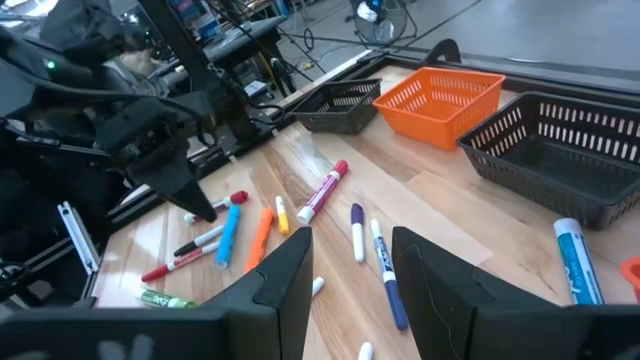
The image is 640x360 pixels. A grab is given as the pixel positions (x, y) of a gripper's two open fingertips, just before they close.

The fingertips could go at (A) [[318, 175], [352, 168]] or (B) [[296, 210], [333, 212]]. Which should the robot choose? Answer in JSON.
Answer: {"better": "B", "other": "off_balance"}

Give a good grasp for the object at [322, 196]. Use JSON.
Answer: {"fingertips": [[313, 188], [346, 191]]}

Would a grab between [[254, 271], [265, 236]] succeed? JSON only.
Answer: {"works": false, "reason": "finger_hits_object"}

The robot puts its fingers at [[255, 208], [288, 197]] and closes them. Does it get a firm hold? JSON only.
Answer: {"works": false, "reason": "misses"}

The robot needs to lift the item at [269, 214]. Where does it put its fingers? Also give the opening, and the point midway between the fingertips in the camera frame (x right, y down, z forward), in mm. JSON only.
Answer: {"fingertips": [[250, 233], [284, 224]], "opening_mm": 57, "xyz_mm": [-77, 67, 464]}

